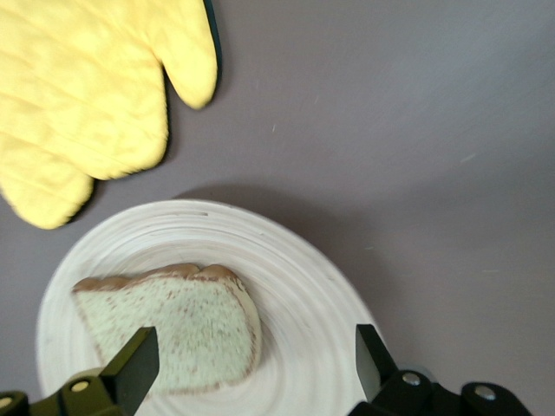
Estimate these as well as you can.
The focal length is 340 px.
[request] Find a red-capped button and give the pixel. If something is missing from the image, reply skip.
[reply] skip
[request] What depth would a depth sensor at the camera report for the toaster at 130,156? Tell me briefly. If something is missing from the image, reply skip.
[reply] skip
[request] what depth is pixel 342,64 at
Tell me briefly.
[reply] The camera is separated from pixel 342,64 by 0.242 meters.
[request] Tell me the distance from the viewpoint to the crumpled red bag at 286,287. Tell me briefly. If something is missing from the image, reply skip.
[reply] skip
